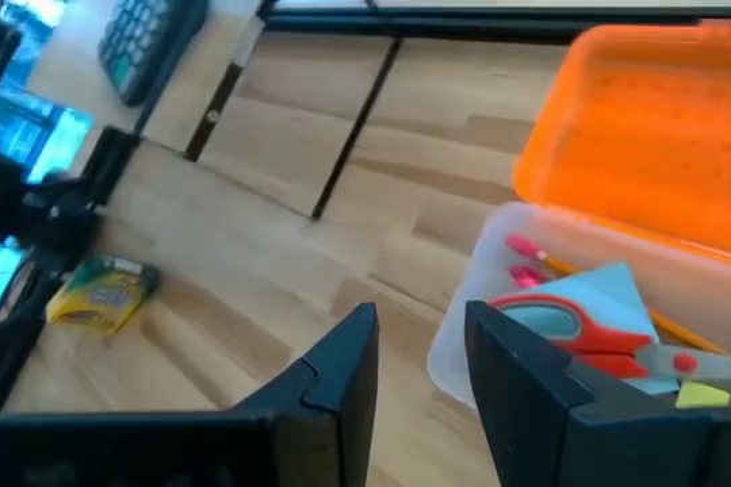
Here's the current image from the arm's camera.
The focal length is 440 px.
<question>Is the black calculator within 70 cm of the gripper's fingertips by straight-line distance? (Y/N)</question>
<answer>Y</answer>
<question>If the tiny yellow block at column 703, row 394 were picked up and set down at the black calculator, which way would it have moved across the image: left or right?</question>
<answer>left</answer>
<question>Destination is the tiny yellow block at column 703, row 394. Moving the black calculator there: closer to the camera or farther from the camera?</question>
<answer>closer</answer>
